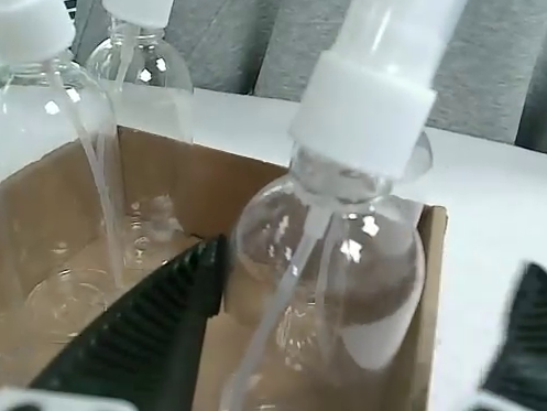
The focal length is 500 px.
Find the depth of the point at (37, 101).
(A) 14.5 inches
(B) 23.9 inches
(C) 5.3 inches
(D) 8.8 inches
Answer:
C
which of the point at (77, 359) and the point at (485, 274) does the camera see from farther away
(A) the point at (77, 359)
(B) the point at (485, 274)
Answer:
B
What's the camera's distance to the point at (491, 201)?
(A) 13.1 inches
(B) 7.1 inches
Answer:
A
Estimate the distance from the camera to the point at (396, 139).
(A) 7.7 inches
(B) 3.8 inches
(C) 15.3 inches
(D) 1.9 inches
Answer:
B
Is the point at (248, 8) nearer to the camera than the point at (43, 222), or the other way round?
(A) the point at (43, 222)
(B) the point at (248, 8)
Answer:
A
